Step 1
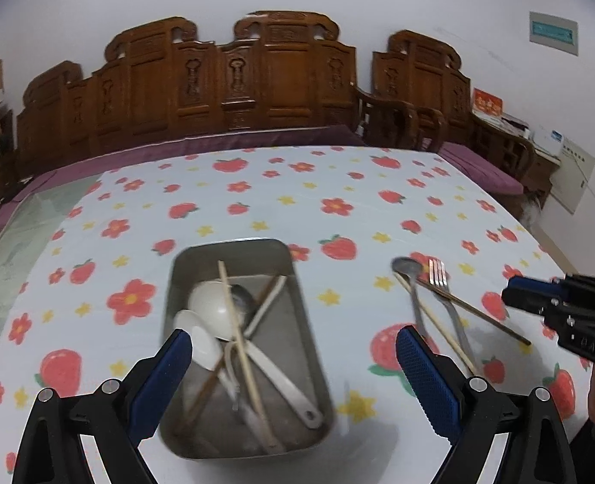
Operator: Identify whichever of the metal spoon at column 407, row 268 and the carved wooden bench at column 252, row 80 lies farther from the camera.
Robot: the carved wooden bench
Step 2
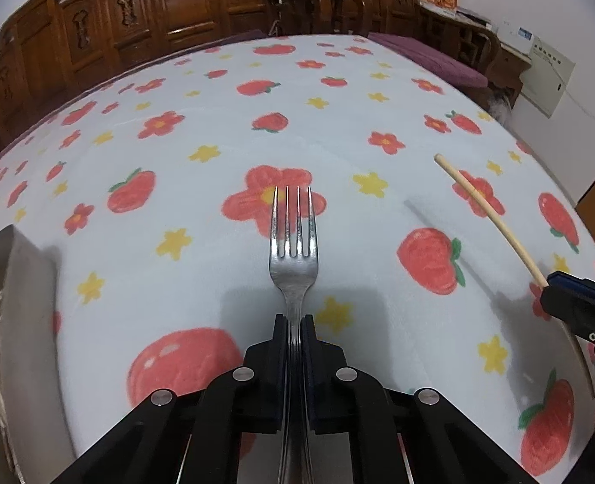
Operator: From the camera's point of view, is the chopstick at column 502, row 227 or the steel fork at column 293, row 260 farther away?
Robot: It would be the steel fork.
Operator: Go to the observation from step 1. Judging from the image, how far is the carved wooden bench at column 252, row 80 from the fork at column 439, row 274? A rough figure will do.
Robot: Close to 121 cm.
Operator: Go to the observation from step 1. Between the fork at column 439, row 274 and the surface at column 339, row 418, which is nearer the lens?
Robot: The surface at column 339, row 418, I think.
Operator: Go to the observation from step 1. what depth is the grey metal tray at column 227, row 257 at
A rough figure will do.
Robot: About 28 cm.
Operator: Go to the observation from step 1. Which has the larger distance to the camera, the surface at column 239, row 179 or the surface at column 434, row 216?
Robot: Farther: the surface at column 239, row 179
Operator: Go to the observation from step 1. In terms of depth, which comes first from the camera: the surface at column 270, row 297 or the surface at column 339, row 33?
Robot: The surface at column 270, row 297, I think.
